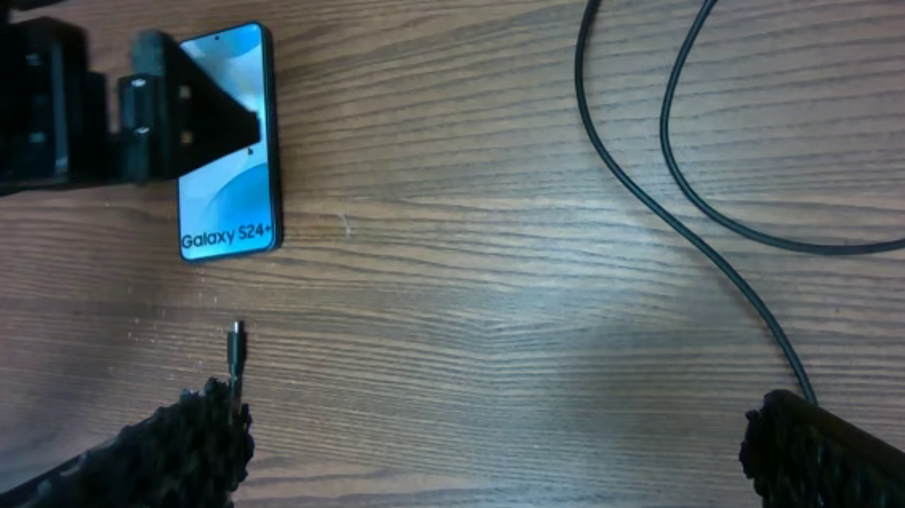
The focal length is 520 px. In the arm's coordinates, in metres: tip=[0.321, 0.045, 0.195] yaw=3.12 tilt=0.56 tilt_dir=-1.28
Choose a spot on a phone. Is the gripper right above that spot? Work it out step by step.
Phone: at (229, 193)
Where the gripper would land: (578, 321)
Offset right in the image ≈ -0.228 m
Offset up in the image ≈ 0.080 m
Image right, in the arm's axes = (cos(yaw), sin(yaw)) = (cos(3.12), sin(3.12)) = (-1.000, 0.022)
Image up, in the arm's axes = (-sin(yaw), cos(yaw)) = (-0.022, -1.000)
Move = offset right * image right + offset up * image up = -0.228 * (-1.000, 0.022) + 0.080 * (-0.022, -1.000) = (0.226, -0.085) m
Target = tip + move = (0.321, 0.045) + (0.226, -0.085) = (0.547, -0.040) m
Length of the move = sqrt(0.226^2 + (-0.085)^2) = 0.241 m
Lined up (within 0.02 m)? 0.241 >= 0.02, so no
